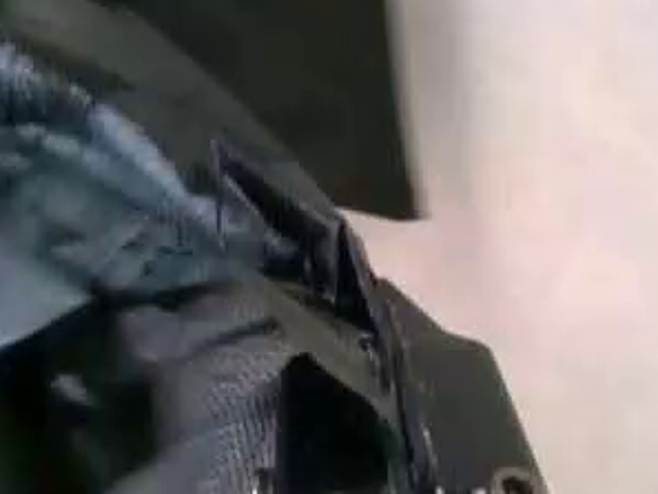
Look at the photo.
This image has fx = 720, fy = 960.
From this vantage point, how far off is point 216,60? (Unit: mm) approximately 421 mm
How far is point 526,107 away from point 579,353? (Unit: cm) approximately 15.6 cm
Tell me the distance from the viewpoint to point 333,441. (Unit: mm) approximately 115 mm
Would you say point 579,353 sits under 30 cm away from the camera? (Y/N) N
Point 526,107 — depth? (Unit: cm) approximately 41.9 cm
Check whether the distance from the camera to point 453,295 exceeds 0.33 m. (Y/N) Y
